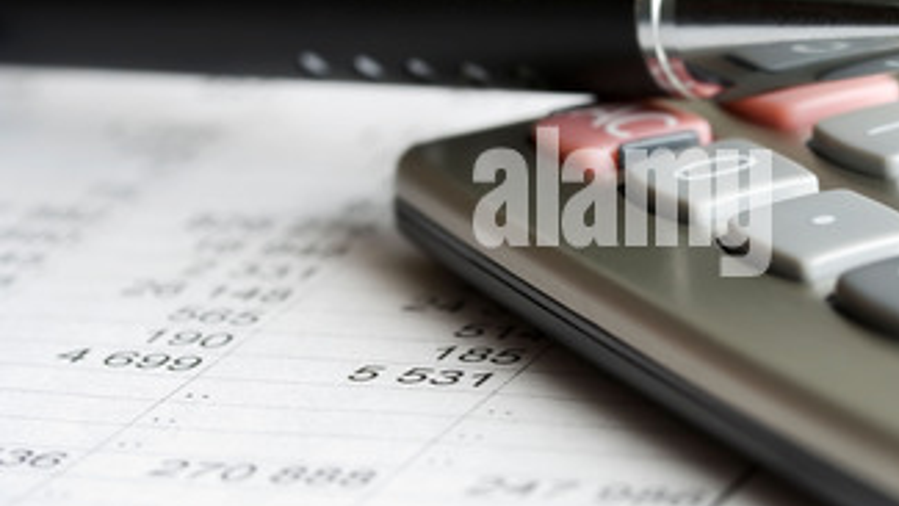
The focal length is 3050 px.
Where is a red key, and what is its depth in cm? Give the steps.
Position in the image: (814, 100)
Endpoints: (728, 109), (897, 87)
Size in pixels = √((897 − 728)² + (109 − 87)²) = 170 px
Physical size ≈ 1.1 cm
Distance from the camera = focal length × physical size ÷ size in pixels = 3050 × 1.1 ÷ 170 = 19.7 cm
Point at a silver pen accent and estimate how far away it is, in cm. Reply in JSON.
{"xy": [809, 17], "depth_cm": 18.5}
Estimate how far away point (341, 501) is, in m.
0.165
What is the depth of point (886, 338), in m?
0.163
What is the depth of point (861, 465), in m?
0.153
